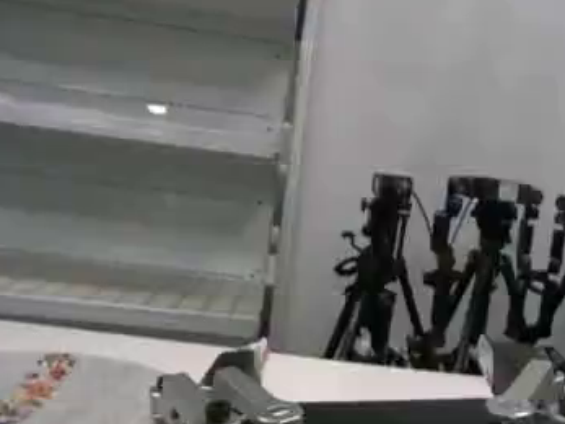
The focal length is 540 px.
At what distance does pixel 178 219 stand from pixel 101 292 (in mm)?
323

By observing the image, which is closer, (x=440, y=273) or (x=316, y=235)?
(x=440, y=273)

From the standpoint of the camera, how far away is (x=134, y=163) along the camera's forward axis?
1.49 meters

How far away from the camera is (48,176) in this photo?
59.16 inches

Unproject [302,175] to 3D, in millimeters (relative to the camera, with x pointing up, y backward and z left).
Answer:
(109, -1651, -65)

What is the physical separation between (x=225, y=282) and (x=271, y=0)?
696mm

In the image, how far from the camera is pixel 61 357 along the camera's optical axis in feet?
1.95

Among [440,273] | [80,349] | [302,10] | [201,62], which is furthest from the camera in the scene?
[201,62]

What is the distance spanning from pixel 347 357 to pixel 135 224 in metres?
0.68

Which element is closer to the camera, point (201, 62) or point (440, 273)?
point (440, 273)

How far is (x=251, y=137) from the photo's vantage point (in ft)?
3.70

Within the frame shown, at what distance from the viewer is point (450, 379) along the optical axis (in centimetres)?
68.7

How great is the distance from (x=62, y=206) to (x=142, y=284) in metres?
0.35

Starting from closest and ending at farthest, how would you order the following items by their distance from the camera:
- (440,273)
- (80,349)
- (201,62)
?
1. (80,349)
2. (440,273)
3. (201,62)

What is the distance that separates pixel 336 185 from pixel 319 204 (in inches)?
3.06

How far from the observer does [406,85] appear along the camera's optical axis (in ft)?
5.43

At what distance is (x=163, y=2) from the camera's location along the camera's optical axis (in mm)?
1449

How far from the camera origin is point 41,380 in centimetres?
55.1

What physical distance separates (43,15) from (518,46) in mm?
1359

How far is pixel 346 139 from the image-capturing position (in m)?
1.66

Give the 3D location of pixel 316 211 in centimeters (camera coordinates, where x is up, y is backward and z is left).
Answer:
(0.1, -166.0, -11.0)

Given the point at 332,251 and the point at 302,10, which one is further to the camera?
the point at 332,251

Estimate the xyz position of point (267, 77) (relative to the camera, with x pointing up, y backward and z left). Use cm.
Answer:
(35.9, -149.4, 3.3)
